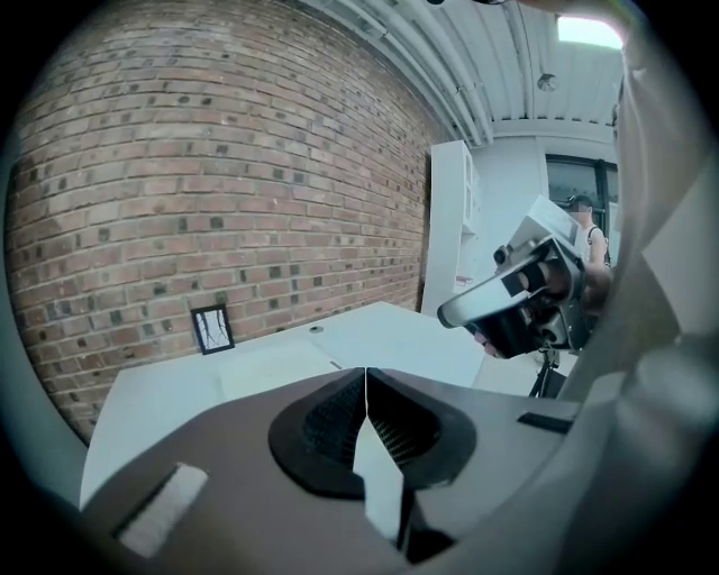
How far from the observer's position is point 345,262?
80.6 cm

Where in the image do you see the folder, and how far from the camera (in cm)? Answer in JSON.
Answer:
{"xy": [274, 365], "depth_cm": 35.0}

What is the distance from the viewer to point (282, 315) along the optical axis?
625 mm

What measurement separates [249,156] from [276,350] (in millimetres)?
615

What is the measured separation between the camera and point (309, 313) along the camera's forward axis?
2.342 ft

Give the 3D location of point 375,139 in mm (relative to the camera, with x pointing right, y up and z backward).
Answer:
(76, 810, -775)

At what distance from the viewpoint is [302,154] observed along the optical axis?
0.54 m

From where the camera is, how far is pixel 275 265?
575 millimetres

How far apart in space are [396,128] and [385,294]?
3.658 ft

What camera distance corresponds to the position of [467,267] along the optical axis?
1.66 metres

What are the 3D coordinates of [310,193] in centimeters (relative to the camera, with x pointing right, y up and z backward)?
(-20.3, 36.1, -60.9)

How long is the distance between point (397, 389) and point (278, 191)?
665mm

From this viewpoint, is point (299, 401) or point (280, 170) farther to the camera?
point (280, 170)

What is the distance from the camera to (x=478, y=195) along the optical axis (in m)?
1.48

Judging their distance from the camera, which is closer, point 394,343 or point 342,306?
point 394,343

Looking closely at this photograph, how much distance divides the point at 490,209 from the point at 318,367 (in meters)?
2.49

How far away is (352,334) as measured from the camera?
0.64 m
